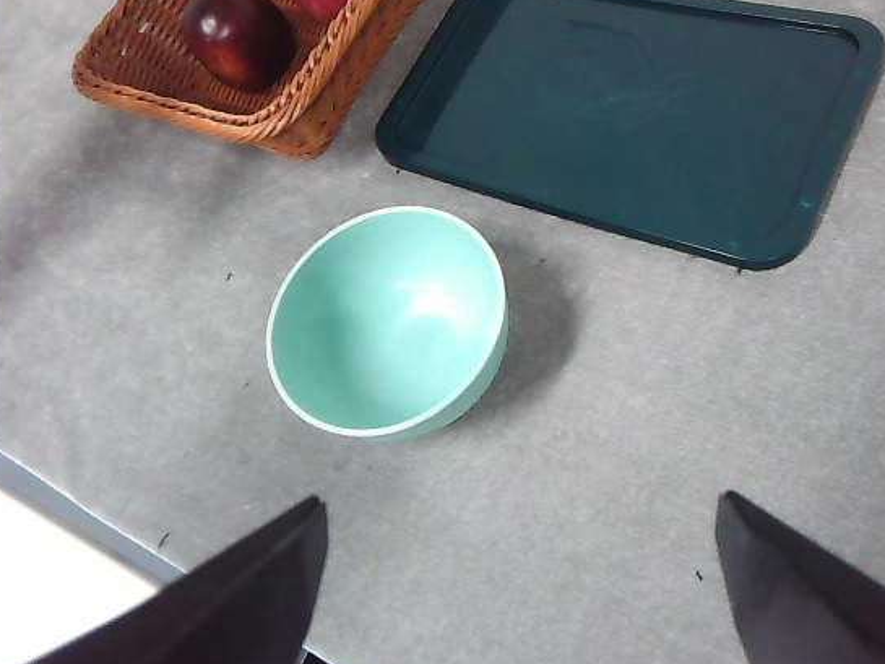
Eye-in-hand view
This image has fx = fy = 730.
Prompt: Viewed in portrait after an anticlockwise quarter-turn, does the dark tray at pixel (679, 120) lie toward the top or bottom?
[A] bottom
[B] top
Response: B

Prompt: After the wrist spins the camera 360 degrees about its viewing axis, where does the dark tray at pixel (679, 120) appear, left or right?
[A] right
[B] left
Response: A

